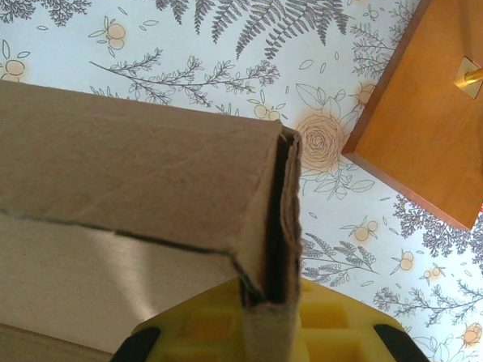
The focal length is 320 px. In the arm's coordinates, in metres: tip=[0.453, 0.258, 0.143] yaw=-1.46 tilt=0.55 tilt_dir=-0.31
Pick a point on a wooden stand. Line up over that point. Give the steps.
Wooden stand: at (429, 139)
Spot straight below the gripper: (218, 234)
Gap right in the image ≈ 0.157 m
Gap up in the image ≈ 0.066 m
Image right, in the arm's axes = (cos(yaw), sin(yaw)) = (cos(-1.46), sin(-1.46)) = (0.111, -0.994)
Image up, in the arm's axes = (-sin(yaw), cos(yaw)) = (0.994, 0.111)
Move = gap right × image right + gap up × image up = 0.157 × (0.111, -0.994) + 0.066 × (0.994, 0.111) = (0.083, -0.149) m
New position = tip + move = (0.453, 0.258) + (0.083, -0.149) = (0.536, 0.109) m
Length of the move = √(0.083² + (-0.149)²) = 0.171 m
Lined up before the move (within 0.02 m)? 0.171 ≥ 0.02, so no
